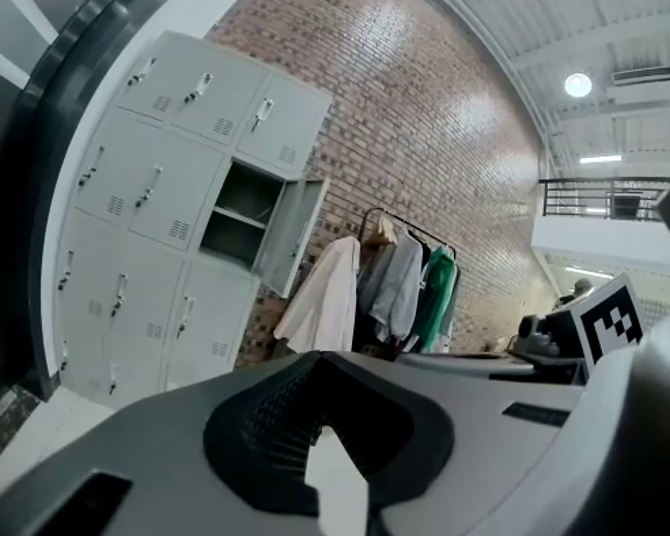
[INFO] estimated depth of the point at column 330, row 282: 109 centimeters
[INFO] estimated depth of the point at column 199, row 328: 76 centimeters
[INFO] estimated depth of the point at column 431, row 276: 150 centimeters
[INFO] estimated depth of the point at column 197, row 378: 80 centimeters
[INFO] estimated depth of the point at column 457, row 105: 174 centimeters
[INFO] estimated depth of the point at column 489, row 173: 218 centimeters
